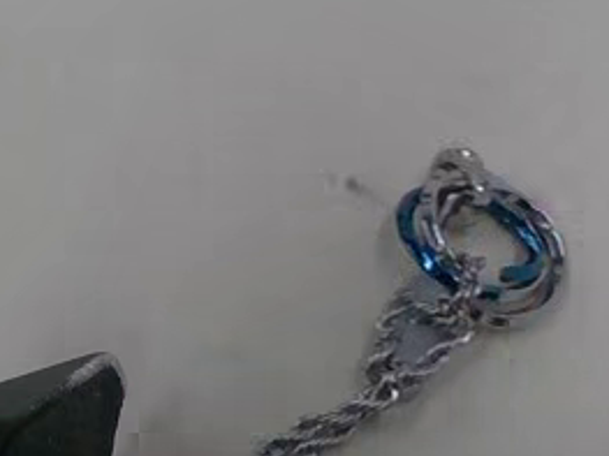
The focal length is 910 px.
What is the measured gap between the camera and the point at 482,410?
12.1 centimetres

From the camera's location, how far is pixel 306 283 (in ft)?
0.433

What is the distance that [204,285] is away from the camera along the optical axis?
13.1 centimetres

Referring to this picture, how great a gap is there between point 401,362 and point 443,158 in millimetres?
35

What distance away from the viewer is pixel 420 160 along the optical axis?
14.4 cm

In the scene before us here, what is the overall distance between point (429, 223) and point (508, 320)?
0.71 inches

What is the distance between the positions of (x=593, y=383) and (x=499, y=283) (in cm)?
1.9

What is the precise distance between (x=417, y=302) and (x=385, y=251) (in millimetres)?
12

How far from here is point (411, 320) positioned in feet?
0.411

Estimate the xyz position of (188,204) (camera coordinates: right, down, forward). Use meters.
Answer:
(-0.017, -0.003, 0.139)

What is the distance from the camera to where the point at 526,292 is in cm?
12.7

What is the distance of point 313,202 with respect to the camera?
14.0 centimetres

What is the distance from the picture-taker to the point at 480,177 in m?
0.138

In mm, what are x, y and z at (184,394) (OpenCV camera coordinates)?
(-16, 23, 122)

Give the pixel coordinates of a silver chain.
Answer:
(316, 429)
